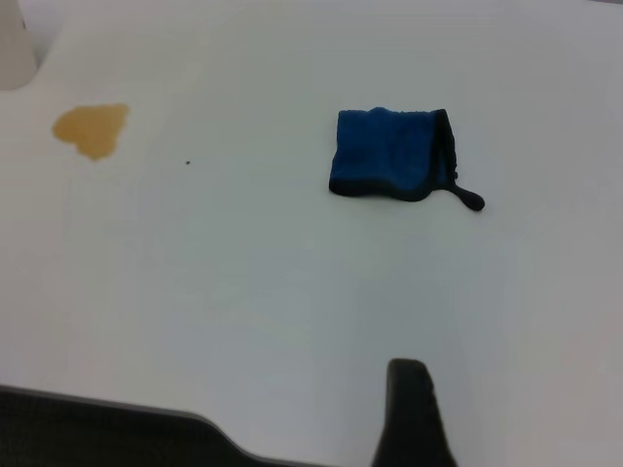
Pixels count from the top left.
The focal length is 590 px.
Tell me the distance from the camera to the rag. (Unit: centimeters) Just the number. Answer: 58.7
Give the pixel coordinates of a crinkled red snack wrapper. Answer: Crinkled red snack wrapper not visible.
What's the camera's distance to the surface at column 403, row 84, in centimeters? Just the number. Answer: 65.8
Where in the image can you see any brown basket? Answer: Brown basket not visible.
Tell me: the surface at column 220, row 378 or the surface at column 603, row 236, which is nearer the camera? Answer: surface at column 220, row 378
